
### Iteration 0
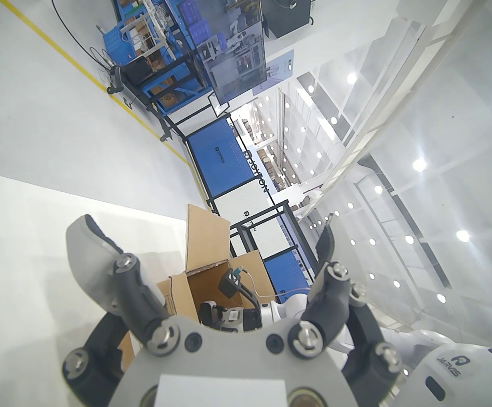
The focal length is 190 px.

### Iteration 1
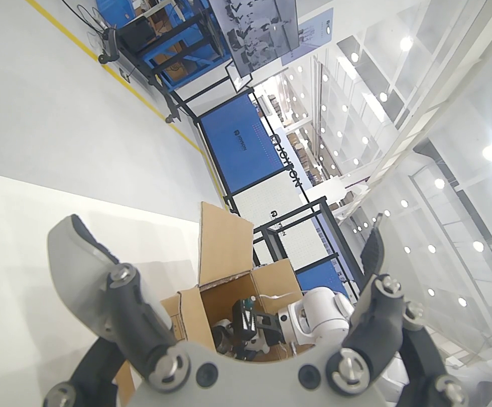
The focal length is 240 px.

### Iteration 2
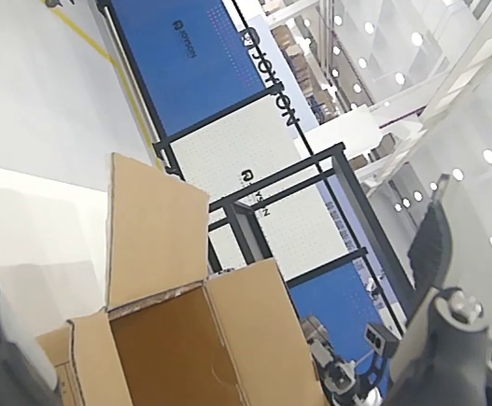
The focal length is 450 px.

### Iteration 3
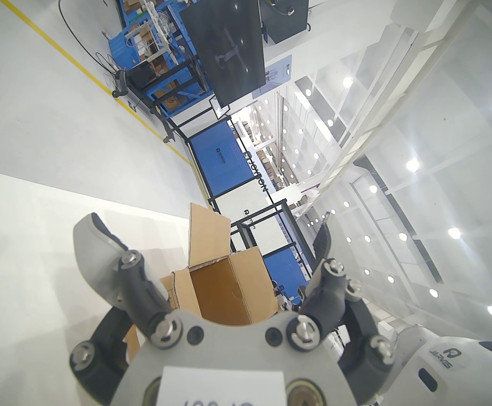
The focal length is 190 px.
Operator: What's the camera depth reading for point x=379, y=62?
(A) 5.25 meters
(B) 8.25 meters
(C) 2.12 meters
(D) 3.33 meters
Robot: D
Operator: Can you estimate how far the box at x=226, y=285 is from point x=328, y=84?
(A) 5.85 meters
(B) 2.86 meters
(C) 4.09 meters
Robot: A
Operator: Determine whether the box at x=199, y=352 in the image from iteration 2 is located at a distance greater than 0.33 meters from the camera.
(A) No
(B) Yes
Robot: B
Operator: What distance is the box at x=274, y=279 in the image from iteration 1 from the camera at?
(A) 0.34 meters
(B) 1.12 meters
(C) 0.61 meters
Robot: C
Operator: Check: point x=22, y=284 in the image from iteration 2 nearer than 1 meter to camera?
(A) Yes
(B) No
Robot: A
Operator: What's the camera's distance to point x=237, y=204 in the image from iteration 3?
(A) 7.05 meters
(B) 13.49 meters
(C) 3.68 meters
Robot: C
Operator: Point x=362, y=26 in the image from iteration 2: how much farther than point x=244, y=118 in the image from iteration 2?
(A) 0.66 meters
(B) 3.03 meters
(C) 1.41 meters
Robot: B
